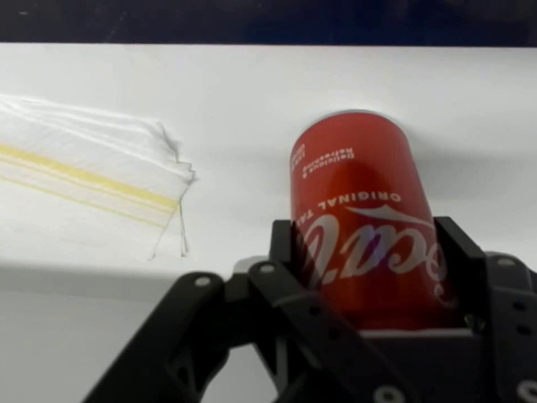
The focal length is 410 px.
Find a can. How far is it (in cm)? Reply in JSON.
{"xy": [355, 156], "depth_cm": 15.9}
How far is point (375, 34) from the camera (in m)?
0.156
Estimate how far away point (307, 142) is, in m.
0.182
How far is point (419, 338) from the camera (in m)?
0.094
